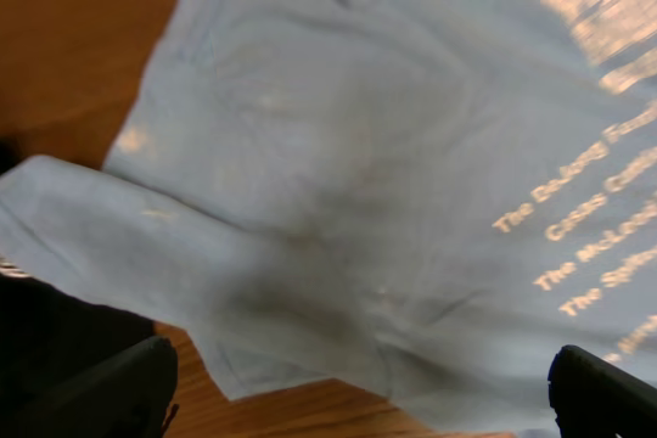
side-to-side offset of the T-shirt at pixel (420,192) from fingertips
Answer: Roughly 3.0 cm to the right.
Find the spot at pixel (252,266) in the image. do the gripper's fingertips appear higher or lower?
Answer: The gripper's fingertips are lower in the image.
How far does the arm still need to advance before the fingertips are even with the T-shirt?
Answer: 13.3 cm along the approach axis.
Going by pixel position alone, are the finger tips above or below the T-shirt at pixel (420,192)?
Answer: The finger tips appear below the T-shirt at pixel (420,192) in the image.
